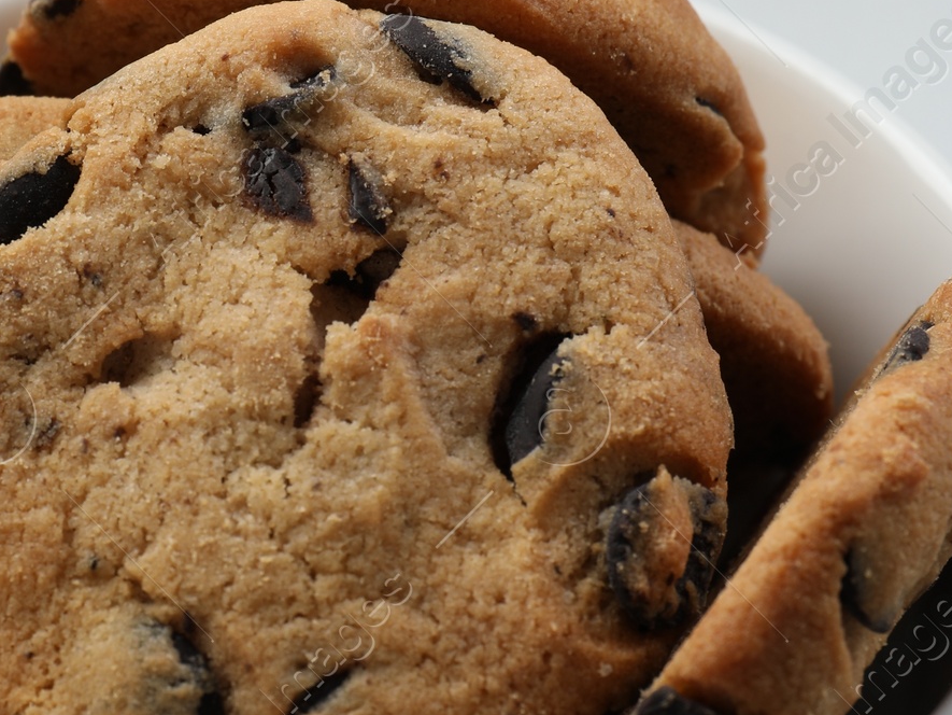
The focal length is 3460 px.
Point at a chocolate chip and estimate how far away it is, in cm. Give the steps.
Position in the image: (665, 550)
Edge pixels: (647, 630), (678, 480)
Size in the image = √((678 - 647)² + (630 - 480)²) = 153 px
Actual size ≈ 1.2 cm
Distance = focal length · actual size / size in the image = 3460 · 1.2 / 153 = 27.1 cm
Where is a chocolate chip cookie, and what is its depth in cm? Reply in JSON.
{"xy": [300, 444], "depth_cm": 26.5}
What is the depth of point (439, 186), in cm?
27.0
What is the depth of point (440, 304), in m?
0.27
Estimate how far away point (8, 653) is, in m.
0.26
